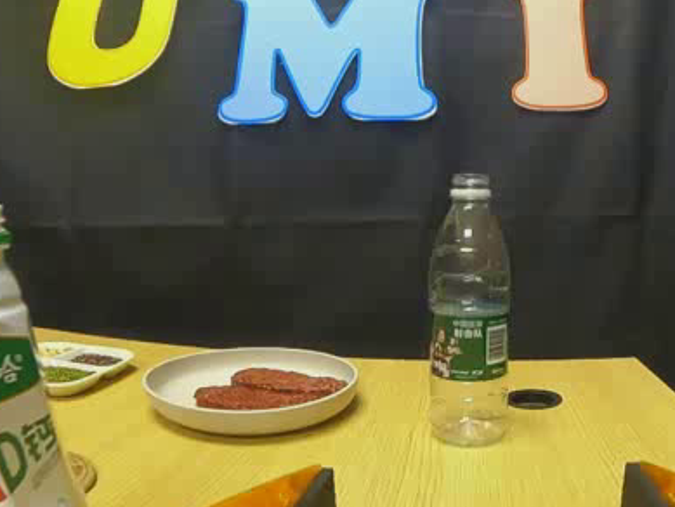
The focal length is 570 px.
> Who's farther from the camera here, the small tray located at (82, 363) or the point at (655, 309)?
The point at (655, 309).
> How far does the point at (320, 37) lie from the point of view of this shot, in inches?
Approximately 34.3 inches.
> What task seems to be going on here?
Possibly food preparation or seasoning meat
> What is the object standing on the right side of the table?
A clear plastic bottle
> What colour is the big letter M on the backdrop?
Blue
> The point at (483, 61) and the point at (646, 483): which of them is farther from the lens?
The point at (483, 61).
